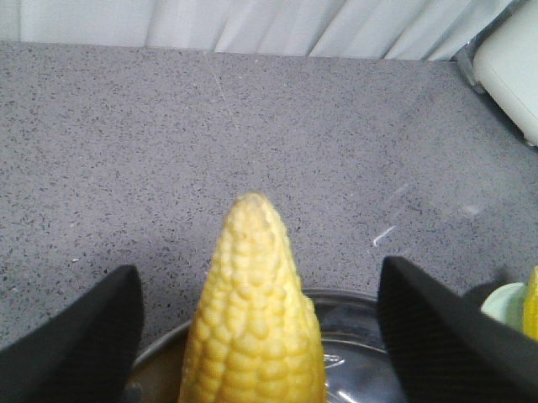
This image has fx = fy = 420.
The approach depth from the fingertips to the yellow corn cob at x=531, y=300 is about 18.9 cm.
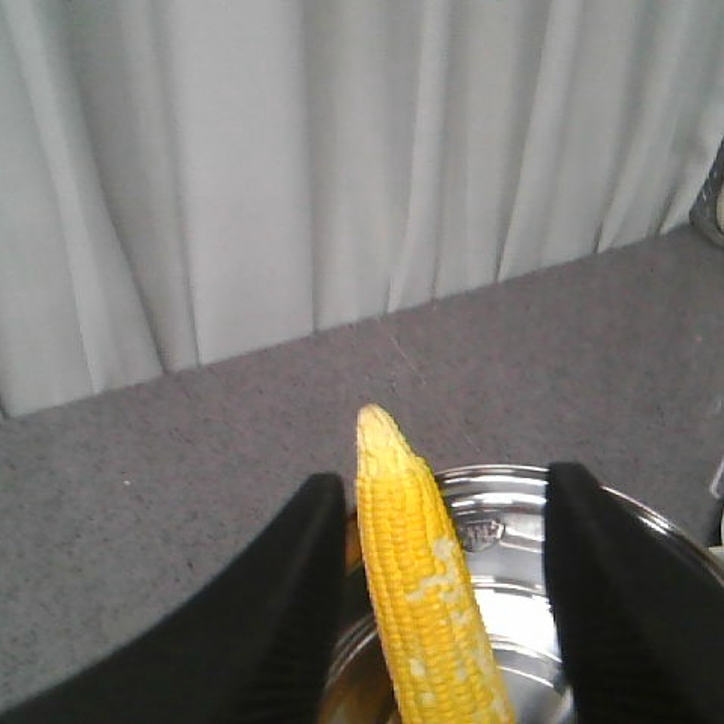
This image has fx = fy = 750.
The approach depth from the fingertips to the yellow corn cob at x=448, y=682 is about 15.1 cm.
